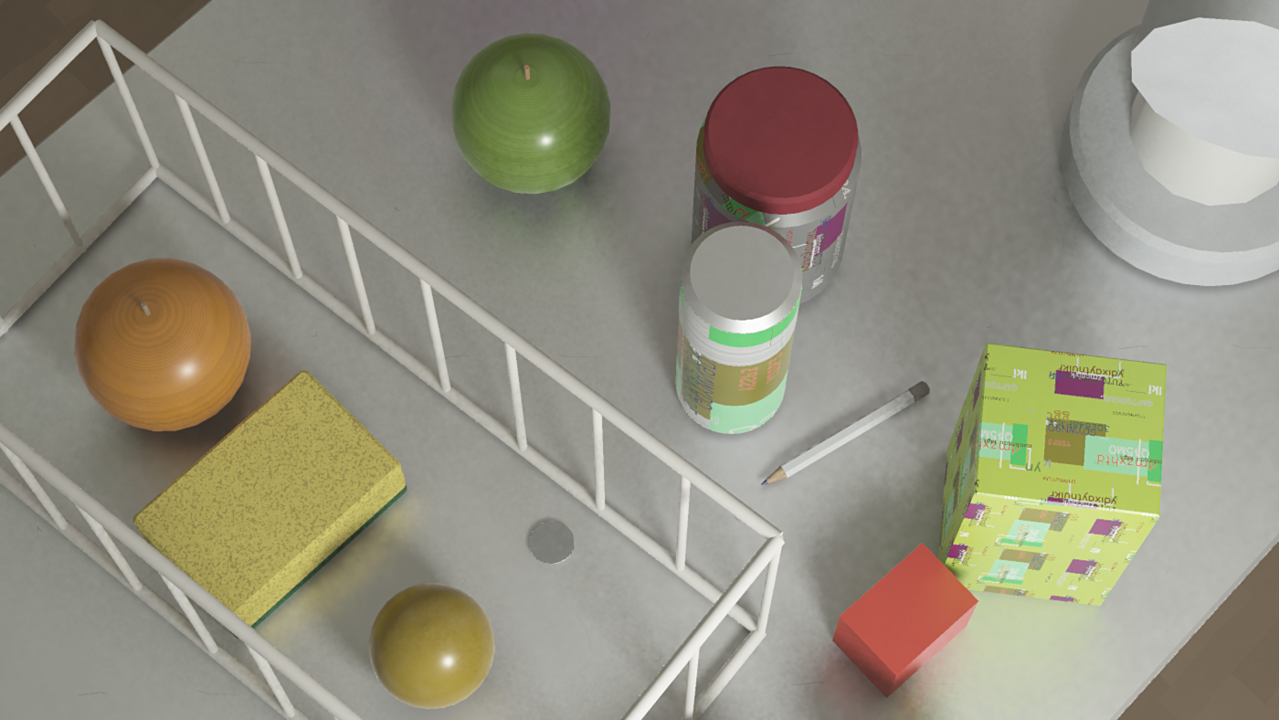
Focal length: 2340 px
### Is the block at (904, 619) more distant from the camera than 200 cm?
No.

### Is the point at (1112, 103) more distant from the camera than 50 cm?
Yes.

### Is the can at (736, 325) more distant from the camera than 40 cm?
Yes.

### Is the jar at (781, 165) more distant from the camera than 67 cm?
Yes.

### Is the point at (1101, 124) more distant from the camera than 59 cm?
Yes.

### Is the sponge at (273, 500) more distant from the camera than 160 cm?
No.

### Using depth, how far is the sponge at (273, 500) from the point at (1112, 103) in centimeters? Leave out the unit.
45.2

### What depth does the camera see the point at (907, 593) at in centimeters? Leave out the unit.
105.5

